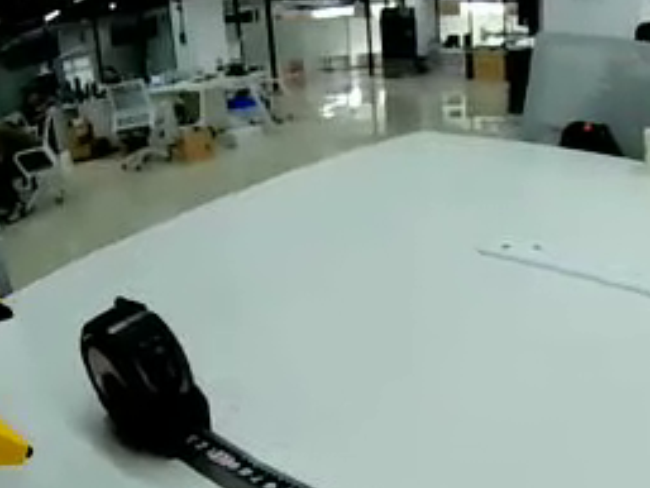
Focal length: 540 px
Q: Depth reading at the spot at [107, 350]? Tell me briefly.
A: It's roughly 11.8 in from the lens.
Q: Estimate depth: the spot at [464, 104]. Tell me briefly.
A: Maybe 194.9 in.
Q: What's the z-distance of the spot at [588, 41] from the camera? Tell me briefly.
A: It's 41.0 in away.
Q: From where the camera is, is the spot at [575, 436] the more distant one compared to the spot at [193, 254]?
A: no
